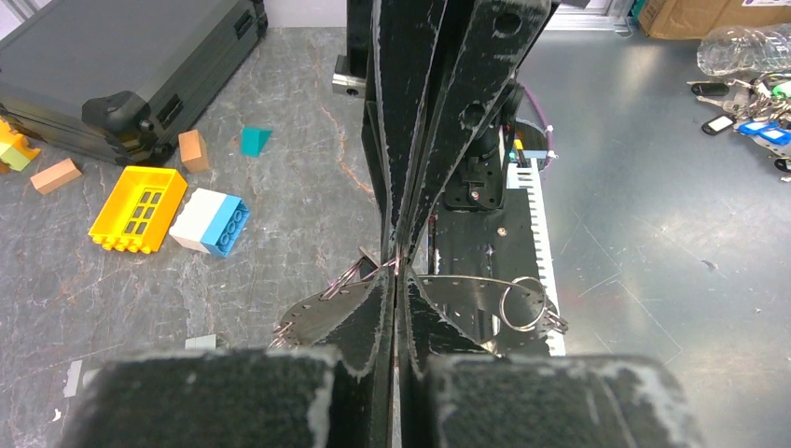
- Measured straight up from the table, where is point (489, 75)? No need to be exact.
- Around 32 centimetres.
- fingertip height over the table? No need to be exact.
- Around 27 centimetres.
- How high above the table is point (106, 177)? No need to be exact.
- Around 0 centimetres.
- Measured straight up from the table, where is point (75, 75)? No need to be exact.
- Around 11 centimetres.
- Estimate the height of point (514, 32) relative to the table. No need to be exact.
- Around 33 centimetres.
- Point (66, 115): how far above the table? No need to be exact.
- Around 10 centimetres.
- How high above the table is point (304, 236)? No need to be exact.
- Around 0 centimetres.
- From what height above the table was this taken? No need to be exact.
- Around 41 centimetres.
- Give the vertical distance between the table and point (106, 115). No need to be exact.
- Around 10 centimetres.
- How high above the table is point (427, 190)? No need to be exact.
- Around 28 centimetres.
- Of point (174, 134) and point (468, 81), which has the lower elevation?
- Point (174, 134).
